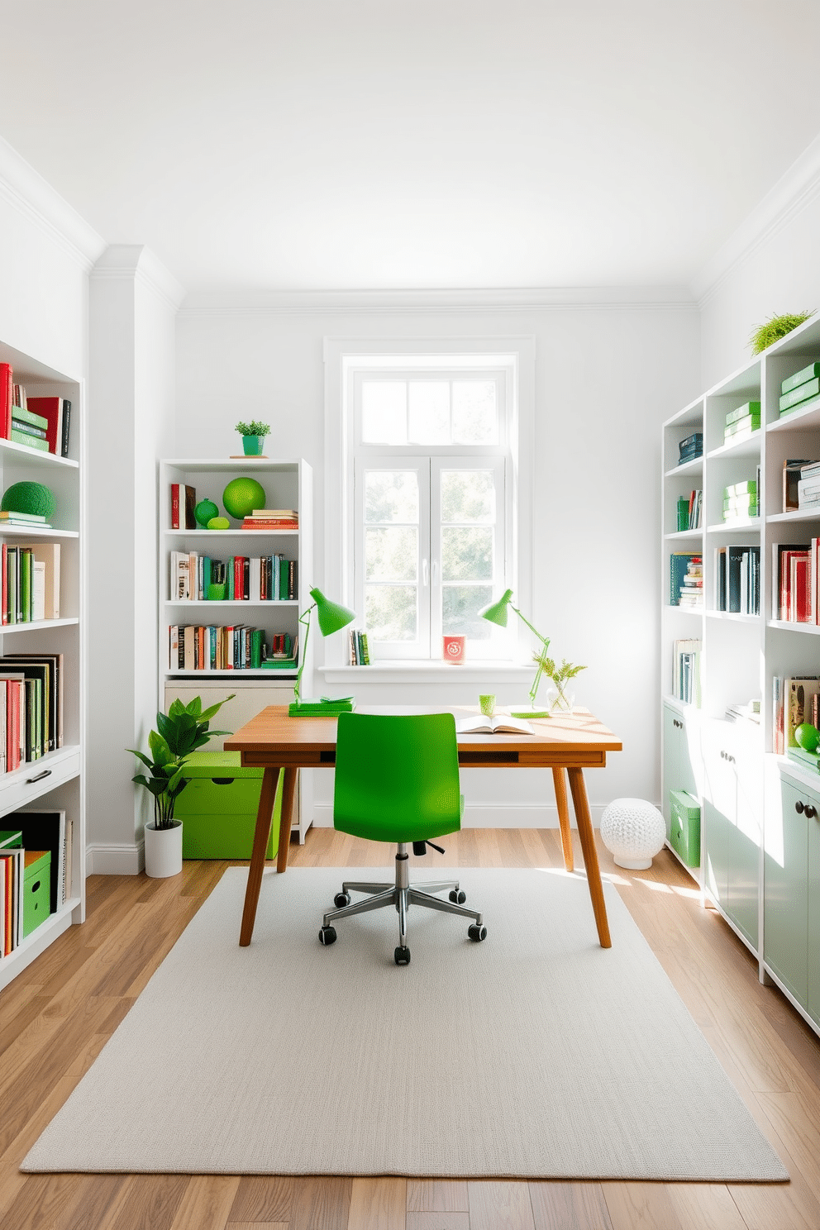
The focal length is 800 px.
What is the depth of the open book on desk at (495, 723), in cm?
295.5
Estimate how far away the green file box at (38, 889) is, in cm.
282.6
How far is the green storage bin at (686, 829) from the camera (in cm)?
346.1
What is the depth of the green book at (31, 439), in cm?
271.5
